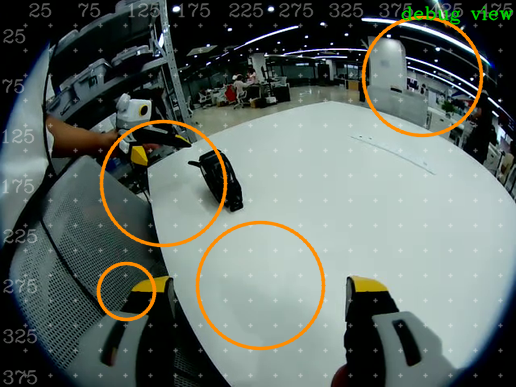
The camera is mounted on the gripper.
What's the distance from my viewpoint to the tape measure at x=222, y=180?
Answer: 26.9 cm.
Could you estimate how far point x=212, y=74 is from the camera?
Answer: 478.1 cm.
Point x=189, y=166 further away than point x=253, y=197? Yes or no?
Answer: Yes.
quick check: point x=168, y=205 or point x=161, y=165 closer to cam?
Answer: Point x=168, y=205.
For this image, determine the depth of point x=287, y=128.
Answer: 55.7 cm.
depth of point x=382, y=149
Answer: 38.3 cm.
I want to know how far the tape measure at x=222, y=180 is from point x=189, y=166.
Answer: 23.6 cm.
